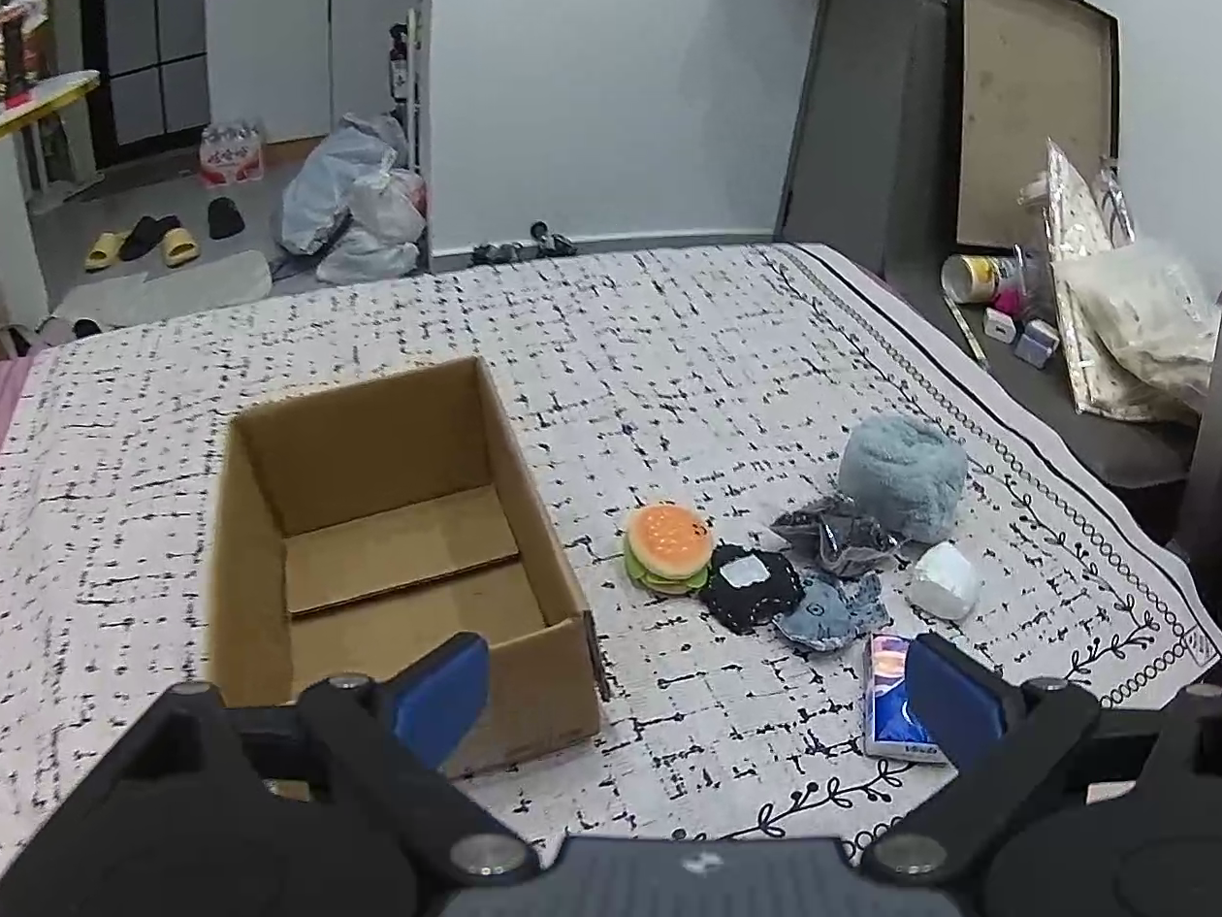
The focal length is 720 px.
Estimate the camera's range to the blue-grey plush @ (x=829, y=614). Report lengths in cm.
39.3
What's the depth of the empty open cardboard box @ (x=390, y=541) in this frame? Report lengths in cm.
39.3
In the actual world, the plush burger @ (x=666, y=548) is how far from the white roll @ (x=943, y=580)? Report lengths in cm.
16.5
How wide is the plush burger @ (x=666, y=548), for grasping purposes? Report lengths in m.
0.051
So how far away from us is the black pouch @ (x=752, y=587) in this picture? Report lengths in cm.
40.3
